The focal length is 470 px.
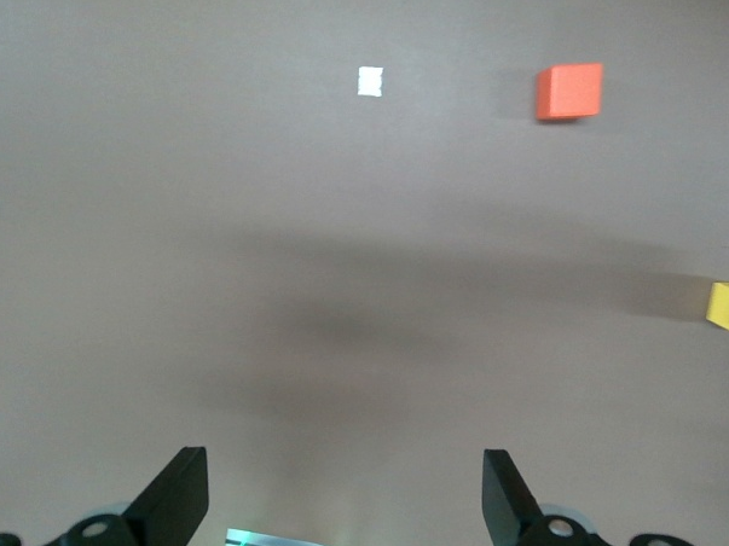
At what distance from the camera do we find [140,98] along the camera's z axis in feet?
1.804

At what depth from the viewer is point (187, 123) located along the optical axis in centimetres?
55.4

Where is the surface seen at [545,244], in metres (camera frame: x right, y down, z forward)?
(0.221, -0.035, 0.565)

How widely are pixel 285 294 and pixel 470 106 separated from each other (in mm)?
316

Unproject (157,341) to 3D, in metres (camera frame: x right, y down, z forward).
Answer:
(-0.275, 0.091, 0.627)

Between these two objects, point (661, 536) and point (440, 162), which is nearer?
point (661, 536)

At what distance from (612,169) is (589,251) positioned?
0.325 feet

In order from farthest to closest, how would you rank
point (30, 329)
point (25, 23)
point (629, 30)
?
point (30, 329) → point (25, 23) → point (629, 30)

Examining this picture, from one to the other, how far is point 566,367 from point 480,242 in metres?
0.206

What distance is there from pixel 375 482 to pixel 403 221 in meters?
0.376

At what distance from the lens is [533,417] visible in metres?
0.623

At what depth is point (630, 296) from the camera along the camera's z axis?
57.5 cm

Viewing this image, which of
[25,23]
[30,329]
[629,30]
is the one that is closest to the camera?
[629,30]

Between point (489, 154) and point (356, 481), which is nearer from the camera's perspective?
point (489, 154)

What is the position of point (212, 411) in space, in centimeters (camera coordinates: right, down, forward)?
(-21.1, 19.2, 64.9)

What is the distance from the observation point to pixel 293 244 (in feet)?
1.913

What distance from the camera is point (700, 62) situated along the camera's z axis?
0.505 m

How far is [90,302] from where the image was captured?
618mm

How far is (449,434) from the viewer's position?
25.06 inches

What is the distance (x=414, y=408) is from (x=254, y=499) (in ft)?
0.912

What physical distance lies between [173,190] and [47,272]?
0.207 meters

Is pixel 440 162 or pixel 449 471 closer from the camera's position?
pixel 440 162

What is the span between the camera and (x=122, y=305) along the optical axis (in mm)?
616
